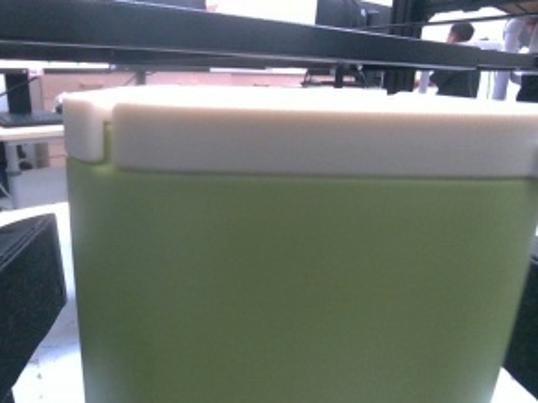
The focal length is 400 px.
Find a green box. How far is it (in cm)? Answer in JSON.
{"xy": [301, 293], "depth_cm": 4.4}
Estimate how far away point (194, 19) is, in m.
0.14
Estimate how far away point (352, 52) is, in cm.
19.0
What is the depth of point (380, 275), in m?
0.04
